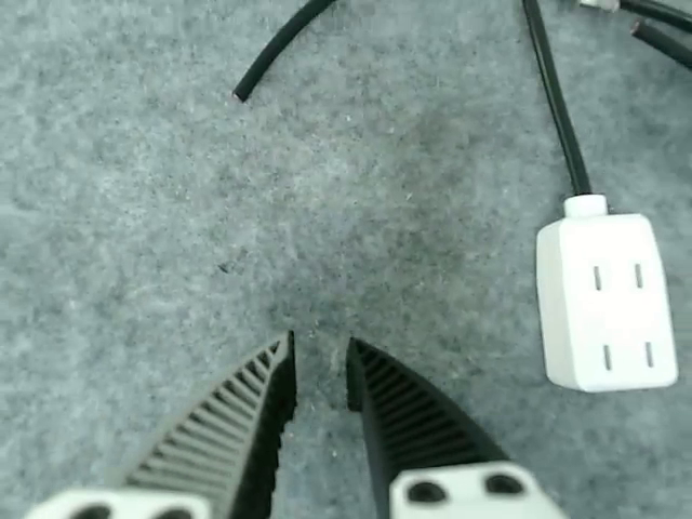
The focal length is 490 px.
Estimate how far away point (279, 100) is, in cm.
14.8
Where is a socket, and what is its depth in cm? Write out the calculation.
Location: (604, 297)
Edge pixels: (592, 196), (614, 390)
Size in the image = √((614 - 592)² + (390 - 196)²) = 195 px
True size ≈ 5.1 cm
Depth = focal length × true size / size in the image = 490 × 5.1 / 195 = 12.8 cm
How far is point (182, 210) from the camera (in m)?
0.142
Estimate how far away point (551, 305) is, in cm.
13.2
